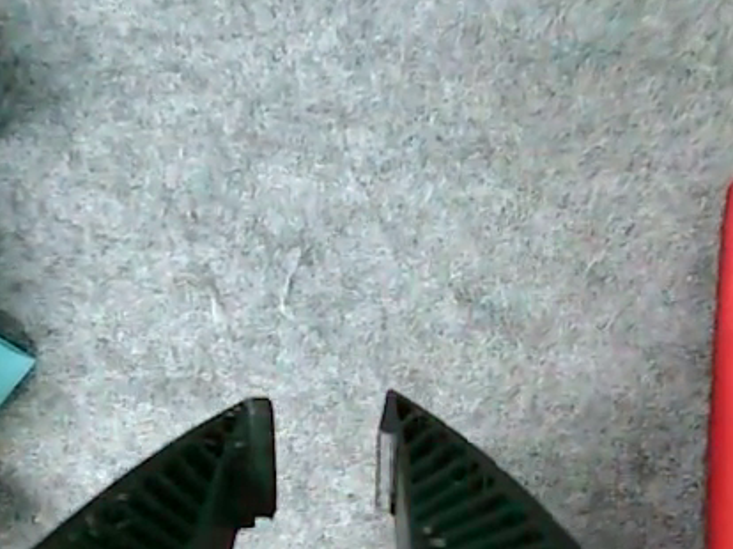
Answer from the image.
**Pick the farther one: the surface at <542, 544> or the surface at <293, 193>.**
surface at <293, 193>

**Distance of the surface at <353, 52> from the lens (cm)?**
19.9

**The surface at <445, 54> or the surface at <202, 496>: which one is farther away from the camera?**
surface at <445, 54>

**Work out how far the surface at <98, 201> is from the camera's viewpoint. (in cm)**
20.2

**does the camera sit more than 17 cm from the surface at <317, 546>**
Yes.

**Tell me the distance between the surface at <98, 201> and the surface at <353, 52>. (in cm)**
7.4

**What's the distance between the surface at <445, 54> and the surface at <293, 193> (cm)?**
5.1

